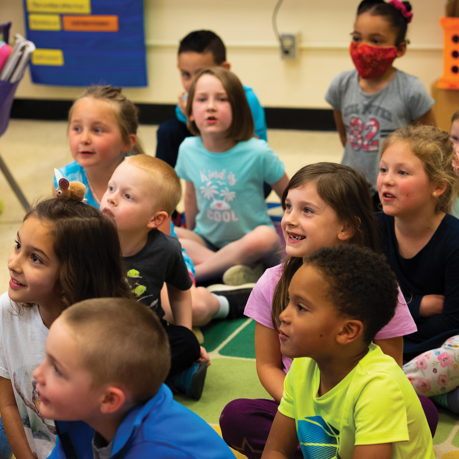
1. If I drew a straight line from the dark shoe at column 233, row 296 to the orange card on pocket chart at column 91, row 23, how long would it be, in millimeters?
2150 mm
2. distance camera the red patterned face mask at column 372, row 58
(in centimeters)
266 cm
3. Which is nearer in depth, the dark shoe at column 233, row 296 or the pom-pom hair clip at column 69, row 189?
The pom-pom hair clip
